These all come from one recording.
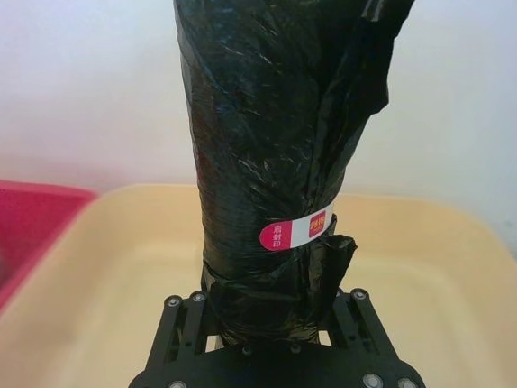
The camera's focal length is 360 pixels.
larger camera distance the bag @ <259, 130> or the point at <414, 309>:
The point at <414, 309>.
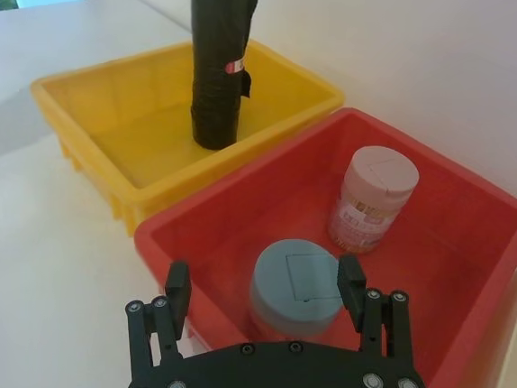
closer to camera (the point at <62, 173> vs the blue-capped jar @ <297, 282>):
The blue-capped jar @ <297, 282>.
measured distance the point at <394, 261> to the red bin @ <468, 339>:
12 cm.
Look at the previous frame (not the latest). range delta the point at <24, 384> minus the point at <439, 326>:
-8 cm.
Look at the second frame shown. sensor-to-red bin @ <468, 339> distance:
19 cm.
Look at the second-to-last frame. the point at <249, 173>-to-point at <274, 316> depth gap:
3 cm.
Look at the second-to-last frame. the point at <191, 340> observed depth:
13 cm.
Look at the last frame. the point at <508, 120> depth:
31 cm.
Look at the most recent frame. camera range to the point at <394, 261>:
30 cm.
